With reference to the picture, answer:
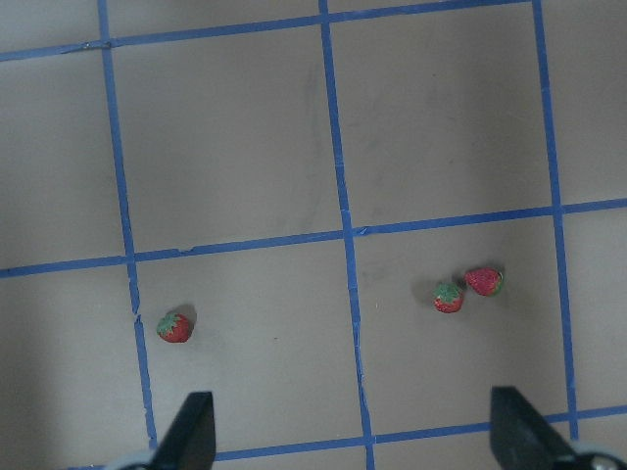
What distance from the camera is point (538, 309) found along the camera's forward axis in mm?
509

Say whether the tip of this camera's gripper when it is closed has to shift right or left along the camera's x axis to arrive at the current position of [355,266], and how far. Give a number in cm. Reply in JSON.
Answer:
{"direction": "right", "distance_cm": 3.3}

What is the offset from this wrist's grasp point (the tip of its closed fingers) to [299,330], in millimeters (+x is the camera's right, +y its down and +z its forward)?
(-29, 47, 347)

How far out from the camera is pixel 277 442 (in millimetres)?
510

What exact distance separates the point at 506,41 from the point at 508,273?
0.26 meters

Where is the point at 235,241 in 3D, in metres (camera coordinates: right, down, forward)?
(-0.088, 0.005, 0.504)

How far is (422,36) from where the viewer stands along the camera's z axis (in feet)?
1.63

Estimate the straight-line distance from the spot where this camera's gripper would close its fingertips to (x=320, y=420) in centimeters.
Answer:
38.0

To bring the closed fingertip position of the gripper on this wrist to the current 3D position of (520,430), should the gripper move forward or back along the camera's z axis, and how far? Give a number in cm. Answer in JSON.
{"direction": "back", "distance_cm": 3.7}

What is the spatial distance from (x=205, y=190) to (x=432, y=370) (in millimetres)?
323

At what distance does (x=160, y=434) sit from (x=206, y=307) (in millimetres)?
152

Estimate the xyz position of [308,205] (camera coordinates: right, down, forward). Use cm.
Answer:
(-0.7, -3.5, 50.3)

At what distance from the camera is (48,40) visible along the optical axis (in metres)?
0.49

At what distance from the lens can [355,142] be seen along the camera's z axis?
1.644 feet

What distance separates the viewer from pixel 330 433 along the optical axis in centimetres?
51.0

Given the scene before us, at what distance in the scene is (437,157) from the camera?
0.50 metres

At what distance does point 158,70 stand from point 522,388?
538 millimetres

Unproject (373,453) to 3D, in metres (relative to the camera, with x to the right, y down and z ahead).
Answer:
(0.066, 0.245, 0.512)

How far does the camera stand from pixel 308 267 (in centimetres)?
50.5

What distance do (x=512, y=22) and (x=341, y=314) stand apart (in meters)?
0.37

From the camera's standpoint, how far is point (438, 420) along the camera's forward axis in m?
0.51

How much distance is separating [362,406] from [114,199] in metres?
0.36
